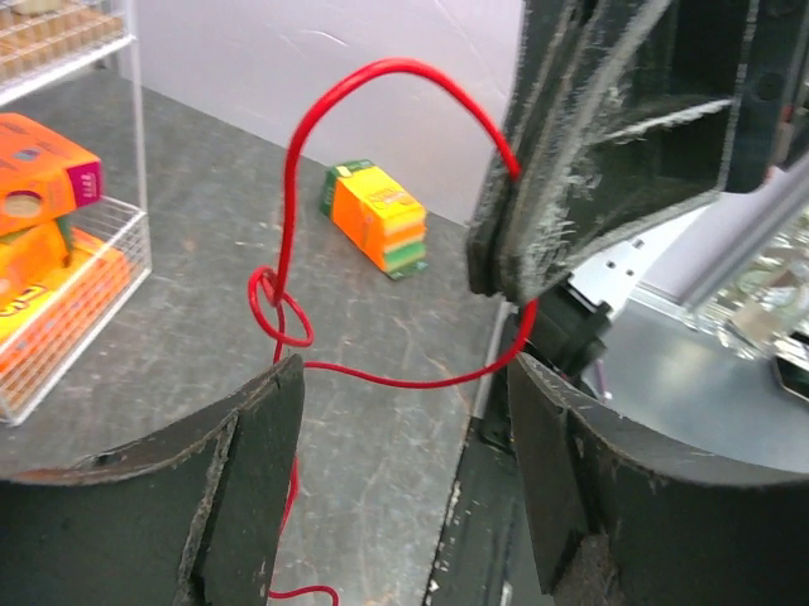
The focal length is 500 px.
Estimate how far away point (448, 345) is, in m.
0.581
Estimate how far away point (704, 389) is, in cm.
66.1
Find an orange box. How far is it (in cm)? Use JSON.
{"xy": [34, 350], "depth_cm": 38.4}
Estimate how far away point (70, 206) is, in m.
0.411
